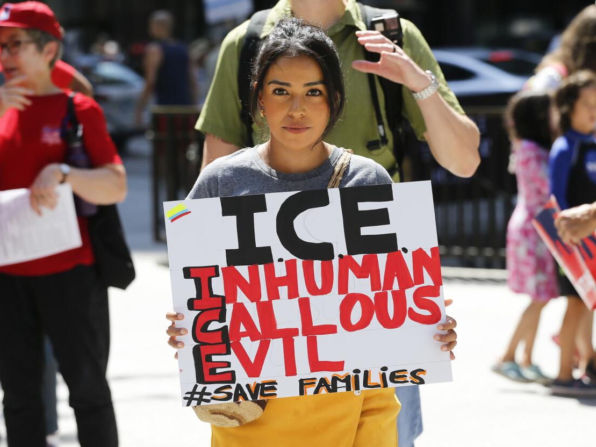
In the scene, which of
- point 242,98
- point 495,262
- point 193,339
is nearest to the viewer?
point 193,339

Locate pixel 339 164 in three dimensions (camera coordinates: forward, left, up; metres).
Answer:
(2.94, -0.12, 0.17)

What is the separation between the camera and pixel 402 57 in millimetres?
3294

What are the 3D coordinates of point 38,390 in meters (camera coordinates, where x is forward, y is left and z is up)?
(4.17, 1.04, -0.67)

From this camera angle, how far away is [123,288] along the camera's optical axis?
4.31 meters

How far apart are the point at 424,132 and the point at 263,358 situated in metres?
1.15

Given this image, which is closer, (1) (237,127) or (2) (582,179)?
(1) (237,127)

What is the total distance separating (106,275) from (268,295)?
1545 millimetres

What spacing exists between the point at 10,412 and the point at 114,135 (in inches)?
651

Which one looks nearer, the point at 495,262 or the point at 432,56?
the point at 432,56

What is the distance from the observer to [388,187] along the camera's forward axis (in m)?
2.87

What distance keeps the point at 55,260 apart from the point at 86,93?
1.31m

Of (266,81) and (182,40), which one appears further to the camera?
(182,40)

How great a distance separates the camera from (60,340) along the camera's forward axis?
4075mm

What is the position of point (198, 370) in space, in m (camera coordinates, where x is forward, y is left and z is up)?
(2.80, 0.27, -0.40)

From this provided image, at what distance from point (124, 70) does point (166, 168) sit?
11.8 metres

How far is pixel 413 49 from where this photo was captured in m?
3.57

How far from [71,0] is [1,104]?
37297mm

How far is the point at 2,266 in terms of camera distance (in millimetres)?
4151

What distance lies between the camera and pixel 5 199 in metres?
4.15

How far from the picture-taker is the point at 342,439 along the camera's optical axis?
287cm

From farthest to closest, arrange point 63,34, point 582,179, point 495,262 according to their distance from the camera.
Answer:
point 495,262 > point 582,179 > point 63,34

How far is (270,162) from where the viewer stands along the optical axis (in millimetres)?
2971
